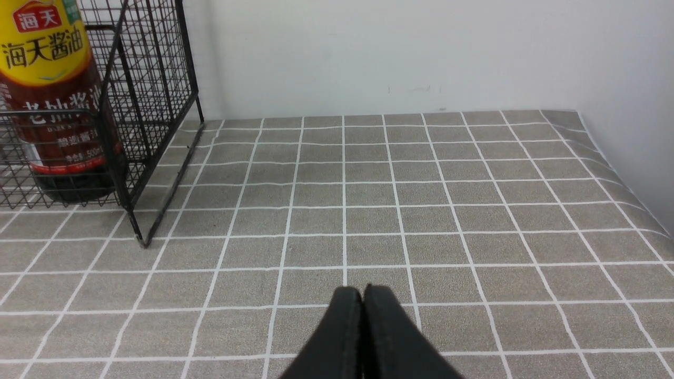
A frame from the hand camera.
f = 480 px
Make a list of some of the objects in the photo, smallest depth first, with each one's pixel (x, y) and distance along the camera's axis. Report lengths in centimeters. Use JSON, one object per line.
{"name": "soy sauce bottle", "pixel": [47, 62], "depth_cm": 30.0}
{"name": "black wire mesh rack", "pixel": [5, 113], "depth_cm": 30.5}

